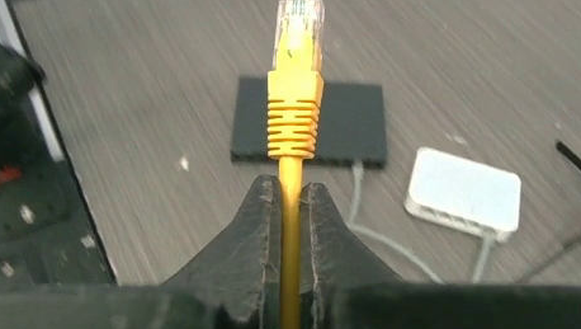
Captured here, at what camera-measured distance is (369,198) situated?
551mm

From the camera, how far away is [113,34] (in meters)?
0.659

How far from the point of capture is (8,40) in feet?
2.117

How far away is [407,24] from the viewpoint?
689 mm

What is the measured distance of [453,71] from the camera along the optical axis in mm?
648

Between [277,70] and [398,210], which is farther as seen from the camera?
[398,210]

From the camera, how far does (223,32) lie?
0.668 meters

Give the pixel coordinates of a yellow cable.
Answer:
(287, 324)

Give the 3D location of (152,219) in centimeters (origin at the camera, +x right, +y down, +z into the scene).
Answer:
(-13.1, 5.1, 53.0)

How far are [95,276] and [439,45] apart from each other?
469mm

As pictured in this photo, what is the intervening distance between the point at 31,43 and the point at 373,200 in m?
0.439

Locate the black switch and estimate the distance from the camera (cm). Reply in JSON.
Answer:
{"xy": [352, 126], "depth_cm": 56.8}

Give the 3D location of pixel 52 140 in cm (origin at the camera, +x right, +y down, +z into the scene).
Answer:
(-24.5, -2.5, 56.9)

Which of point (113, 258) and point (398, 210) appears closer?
point (113, 258)

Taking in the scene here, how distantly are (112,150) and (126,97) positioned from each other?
7.1cm

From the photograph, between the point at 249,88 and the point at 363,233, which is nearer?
the point at 363,233

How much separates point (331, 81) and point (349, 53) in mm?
51

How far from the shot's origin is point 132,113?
23.50 inches

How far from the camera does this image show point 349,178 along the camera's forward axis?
1.846ft
